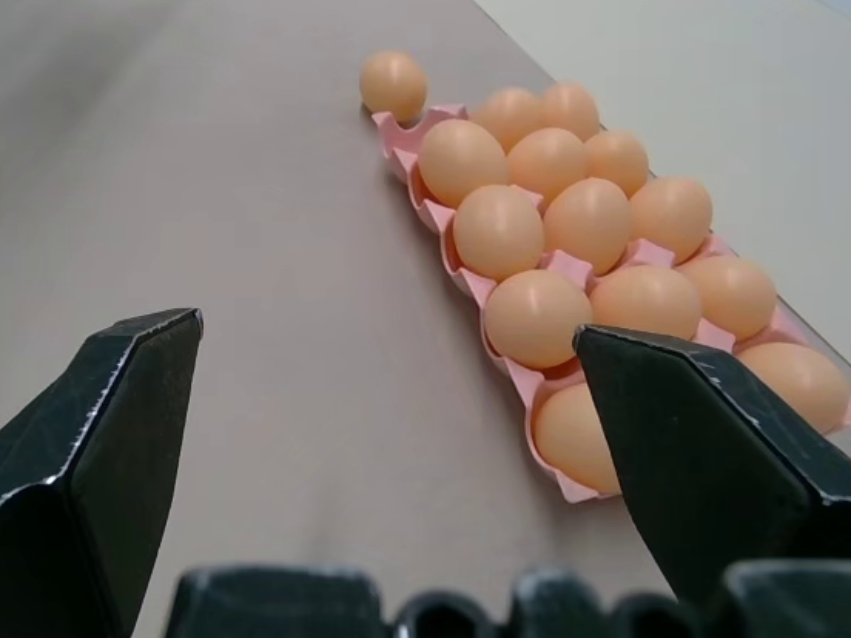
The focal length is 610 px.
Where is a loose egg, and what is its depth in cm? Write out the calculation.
Location: (393, 83)
Opposite edges: (361, 73), (428, 97)
Apparent size = √((428 - 361)² + (97 - 73)²) = 71 px
Actual size ≈ 4.3 cm
Depth = focal length · actual size / apparent size = 610 · 4.3 / 71 = 36.9 cm
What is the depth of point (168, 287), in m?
0.278
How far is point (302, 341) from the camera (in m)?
0.264
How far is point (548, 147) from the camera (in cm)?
30.1
